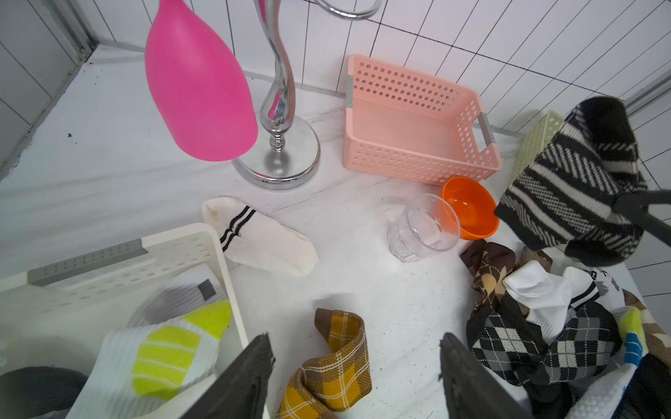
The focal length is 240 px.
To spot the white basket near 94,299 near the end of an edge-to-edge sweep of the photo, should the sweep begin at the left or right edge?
Right.
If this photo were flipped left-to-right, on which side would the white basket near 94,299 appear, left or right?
Right.
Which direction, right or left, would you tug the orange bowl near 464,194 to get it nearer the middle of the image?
Left.
